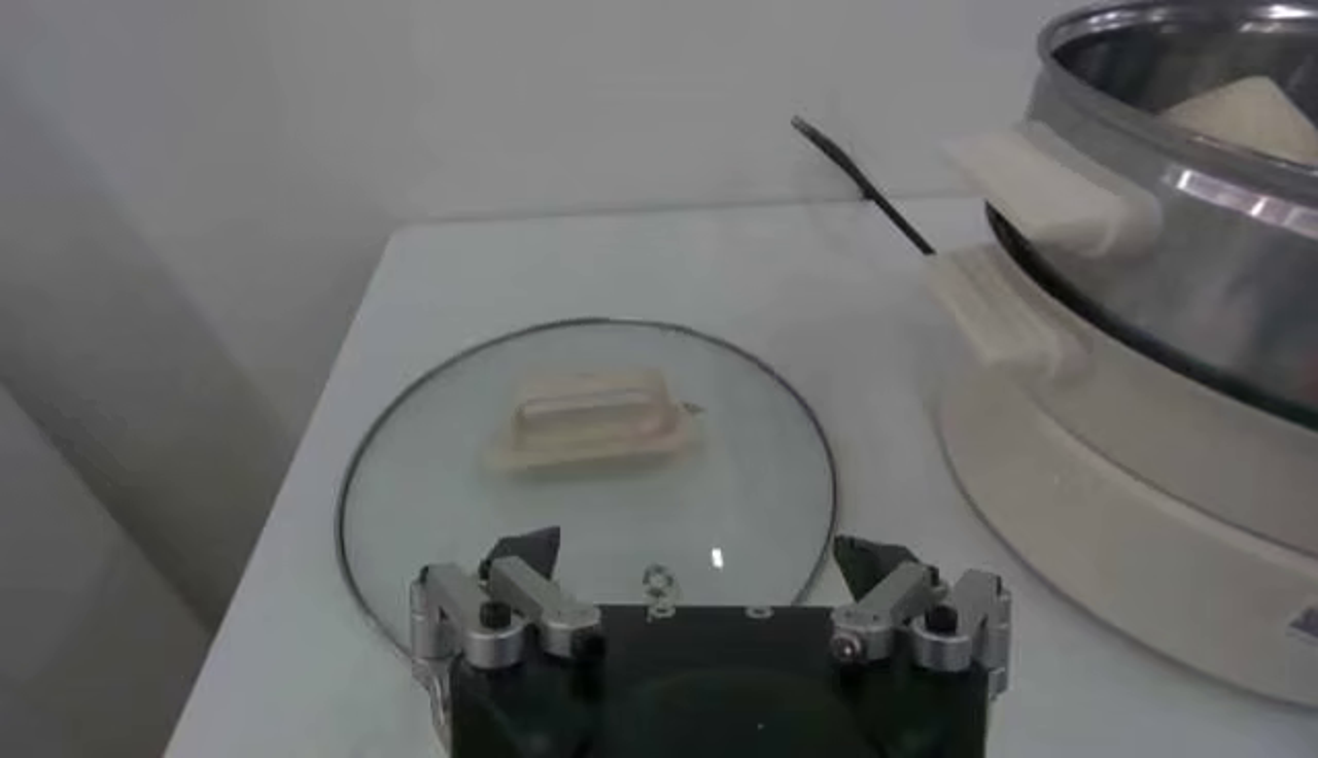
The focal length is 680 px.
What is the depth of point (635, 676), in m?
0.140
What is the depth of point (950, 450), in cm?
38.7
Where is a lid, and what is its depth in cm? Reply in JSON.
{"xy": [620, 433], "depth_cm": 36.1}
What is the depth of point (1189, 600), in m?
0.275
